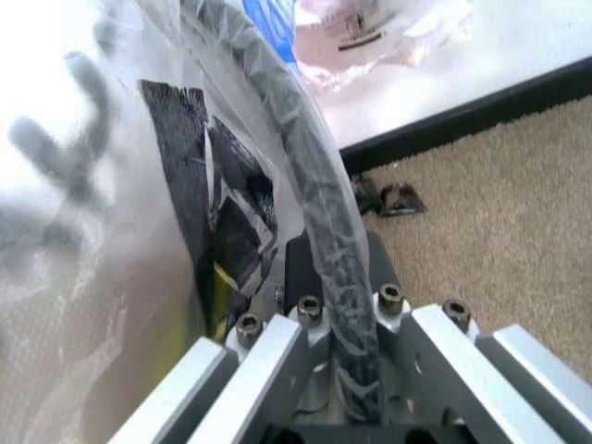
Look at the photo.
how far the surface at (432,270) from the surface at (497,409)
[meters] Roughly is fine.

Roughly 0.38 m in a straight line.

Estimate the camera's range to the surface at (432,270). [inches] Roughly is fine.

Looks like 16 in.

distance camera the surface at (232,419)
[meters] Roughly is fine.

Roughly 0.06 m from the viewpoint.

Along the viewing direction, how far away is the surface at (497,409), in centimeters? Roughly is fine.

6 cm, roughly.

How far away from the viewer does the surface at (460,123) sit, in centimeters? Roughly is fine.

43 cm or so.

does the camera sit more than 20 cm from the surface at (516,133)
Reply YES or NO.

YES

